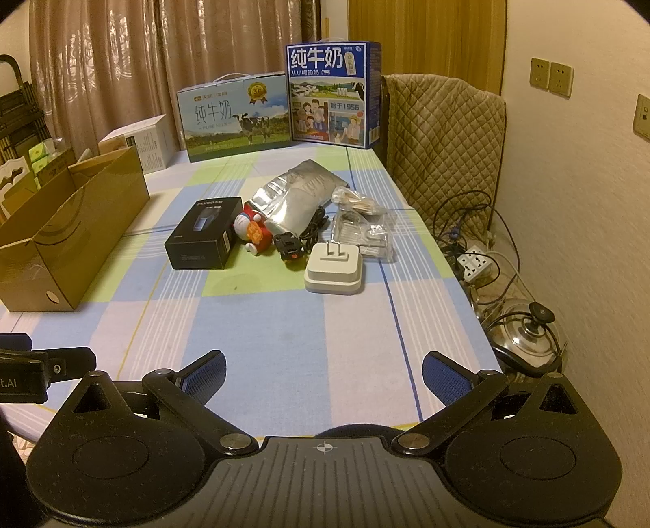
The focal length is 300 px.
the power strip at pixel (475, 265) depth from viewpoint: 75.0 centimeters
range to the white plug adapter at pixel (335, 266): 33.4 centimeters
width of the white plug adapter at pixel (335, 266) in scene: 6.1 centimeters
